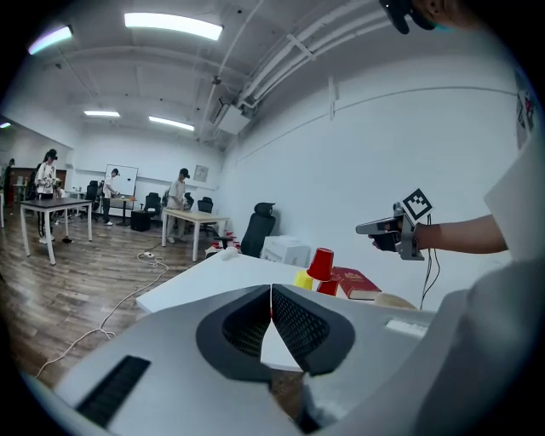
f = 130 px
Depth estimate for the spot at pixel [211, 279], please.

From the viewpoint of this photo, the spot at pixel [211, 279] is 47.6 centimeters away.

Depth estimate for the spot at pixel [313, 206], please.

From the viewpoint of this photo, the spot at pixel [313, 206] is 114.1 centimeters away.

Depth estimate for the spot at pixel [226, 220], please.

From the viewpoint of this photo, the spot at pixel [226, 220] is 267.8 centimeters away.

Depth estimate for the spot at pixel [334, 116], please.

From the viewpoint of this photo, the spot at pixel [334, 116] is 99.2 centimeters away.

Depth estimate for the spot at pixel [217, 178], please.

From the viewpoint of this photo, the spot at pixel [217, 178] is 466.2 centimeters away.

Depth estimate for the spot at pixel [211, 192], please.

From the viewpoint of this photo, the spot at pixel [211, 192] is 461.5 centimeters away.

